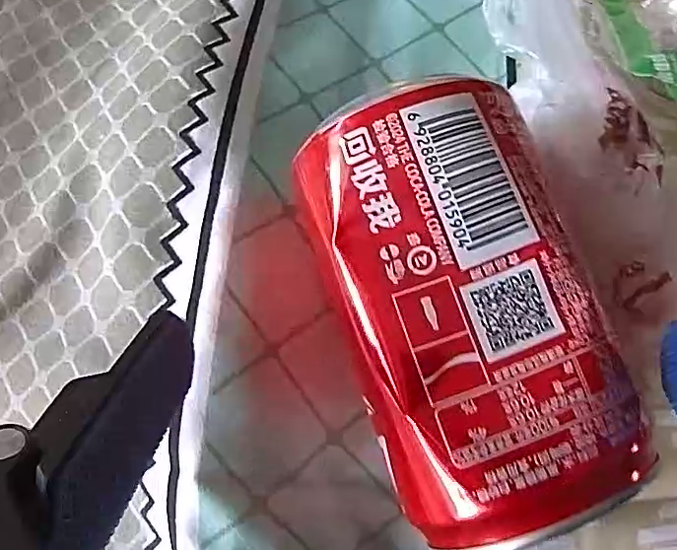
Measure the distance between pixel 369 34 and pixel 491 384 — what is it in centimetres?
12.5

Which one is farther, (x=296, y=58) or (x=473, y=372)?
(x=296, y=58)

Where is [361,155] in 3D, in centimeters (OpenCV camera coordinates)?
(0.4, -2.4, 11.8)

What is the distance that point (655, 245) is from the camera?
0.13 m

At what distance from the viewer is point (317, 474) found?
5.58 inches

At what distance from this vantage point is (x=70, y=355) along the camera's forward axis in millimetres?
153

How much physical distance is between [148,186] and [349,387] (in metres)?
0.07

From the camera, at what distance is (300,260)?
15.5 cm

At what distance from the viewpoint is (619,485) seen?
0.10 metres

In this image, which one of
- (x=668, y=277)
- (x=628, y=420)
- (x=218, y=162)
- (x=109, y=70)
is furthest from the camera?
(x=109, y=70)

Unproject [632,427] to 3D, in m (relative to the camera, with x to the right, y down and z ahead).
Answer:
(0.053, 0.031, 0.102)

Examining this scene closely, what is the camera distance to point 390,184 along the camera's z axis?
116 mm

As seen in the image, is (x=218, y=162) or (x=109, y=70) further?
(x=109, y=70)

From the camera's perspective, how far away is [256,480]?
0.14 m

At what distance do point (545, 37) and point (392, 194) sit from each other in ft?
0.25

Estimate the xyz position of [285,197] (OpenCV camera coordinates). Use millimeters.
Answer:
(-14, -20, 161)

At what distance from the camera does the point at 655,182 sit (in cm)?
13.5

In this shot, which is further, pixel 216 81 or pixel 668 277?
pixel 216 81

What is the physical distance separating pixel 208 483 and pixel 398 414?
0.05 m

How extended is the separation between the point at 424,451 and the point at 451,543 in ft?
0.07

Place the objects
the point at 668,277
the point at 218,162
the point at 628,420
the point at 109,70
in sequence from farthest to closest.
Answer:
the point at 109,70 → the point at 218,162 → the point at 668,277 → the point at 628,420

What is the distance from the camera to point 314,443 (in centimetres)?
14.4

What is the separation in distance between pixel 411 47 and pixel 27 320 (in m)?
0.14
